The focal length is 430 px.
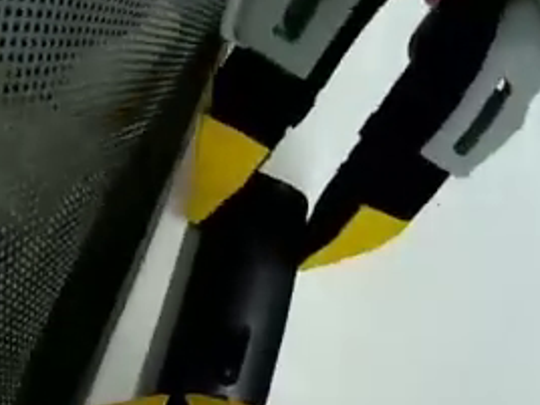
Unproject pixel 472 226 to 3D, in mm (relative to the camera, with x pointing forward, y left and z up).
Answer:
(249, -130, -15)

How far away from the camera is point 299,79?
108mm

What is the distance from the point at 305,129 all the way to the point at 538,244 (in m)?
0.24

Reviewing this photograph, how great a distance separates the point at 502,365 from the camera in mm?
233

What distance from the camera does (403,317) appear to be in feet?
0.65

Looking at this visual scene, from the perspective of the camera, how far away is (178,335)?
0.14 metres

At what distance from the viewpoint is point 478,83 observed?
0.347 ft

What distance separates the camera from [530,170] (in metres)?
0.32

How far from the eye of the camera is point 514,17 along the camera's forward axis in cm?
9.2

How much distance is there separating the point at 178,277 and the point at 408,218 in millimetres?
82

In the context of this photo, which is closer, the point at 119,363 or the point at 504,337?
the point at 119,363

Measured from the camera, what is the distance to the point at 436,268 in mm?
220

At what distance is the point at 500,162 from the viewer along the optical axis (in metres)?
0.29

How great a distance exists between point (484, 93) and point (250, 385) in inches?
4.63

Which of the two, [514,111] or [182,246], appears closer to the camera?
[514,111]

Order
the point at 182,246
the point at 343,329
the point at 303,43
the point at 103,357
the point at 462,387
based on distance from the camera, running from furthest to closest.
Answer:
the point at 462,387 → the point at 343,329 → the point at 182,246 → the point at 103,357 → the point at 303,43

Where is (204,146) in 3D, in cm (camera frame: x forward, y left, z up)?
(12.3, 1.9, 1.7)

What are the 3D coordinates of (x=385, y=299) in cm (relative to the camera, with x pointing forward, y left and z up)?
(19.6, -5.7, -4.5)

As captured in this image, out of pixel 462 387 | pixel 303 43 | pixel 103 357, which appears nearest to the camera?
pixel 303 43

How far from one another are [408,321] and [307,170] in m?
0.09

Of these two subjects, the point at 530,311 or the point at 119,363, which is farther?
the point at 530,311

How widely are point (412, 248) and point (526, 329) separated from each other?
14.0cm

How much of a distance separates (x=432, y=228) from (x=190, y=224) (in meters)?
0.14
